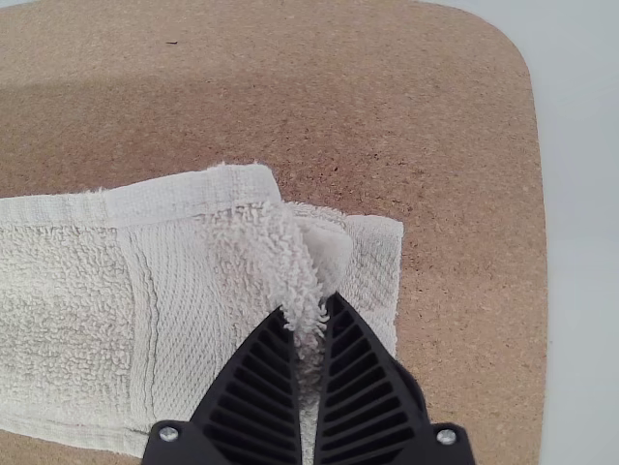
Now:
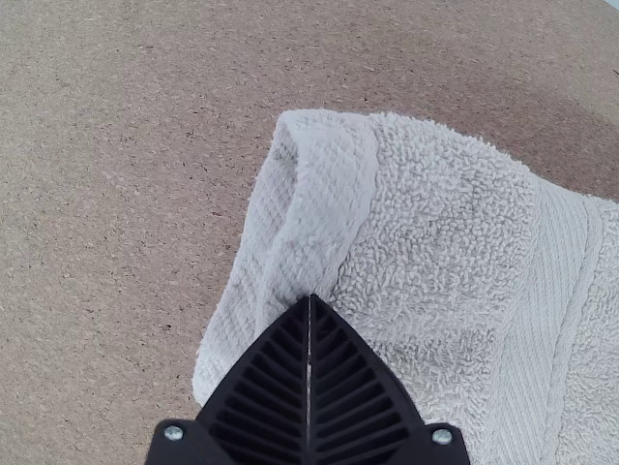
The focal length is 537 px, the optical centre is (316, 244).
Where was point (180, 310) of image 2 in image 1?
out of view
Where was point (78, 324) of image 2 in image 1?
out of view
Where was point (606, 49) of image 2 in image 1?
[163, 28]
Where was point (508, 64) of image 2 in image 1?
[55, 86]
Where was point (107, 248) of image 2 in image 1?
out of view
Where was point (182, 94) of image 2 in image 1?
out of view
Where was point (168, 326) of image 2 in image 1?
out of view
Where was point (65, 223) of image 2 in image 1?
out of view
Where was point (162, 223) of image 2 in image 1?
out of view
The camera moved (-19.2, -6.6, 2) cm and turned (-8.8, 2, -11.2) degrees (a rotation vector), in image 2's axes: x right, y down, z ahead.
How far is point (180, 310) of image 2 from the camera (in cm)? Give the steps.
In image 1: out of view, so can't triangulate
Depth ≈ 16.1 cm
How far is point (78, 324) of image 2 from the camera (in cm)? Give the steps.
In image 1: out of view, so can't triangulate
Depth ≈ 15.7 cm
